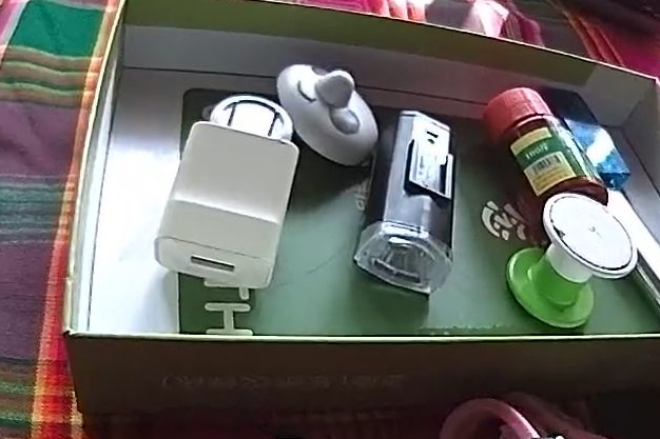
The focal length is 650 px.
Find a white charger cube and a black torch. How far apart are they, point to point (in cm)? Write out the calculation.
White charger cube: at (229, 197), depth ≈ 17.1 cm
Black torch: at (408, 207), depth ≈ 19.4 cm
Gap in the image plane ≈ 4.9 cm
Depth gap = 19.4 - 17.1 = 2.3 cm
Distance = sqrt(gap in the image plane^2 + depth gap^2) = sqrt(4.9^2 + 2.3^2) = 5.4 cm
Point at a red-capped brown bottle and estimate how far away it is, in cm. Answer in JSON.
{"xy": [540, 150], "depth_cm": 22.7}
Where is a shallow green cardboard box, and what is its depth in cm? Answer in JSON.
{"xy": [413, 376], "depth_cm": 16.1}
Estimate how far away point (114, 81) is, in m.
0.202
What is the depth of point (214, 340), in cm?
13.0
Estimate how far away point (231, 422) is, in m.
0.158
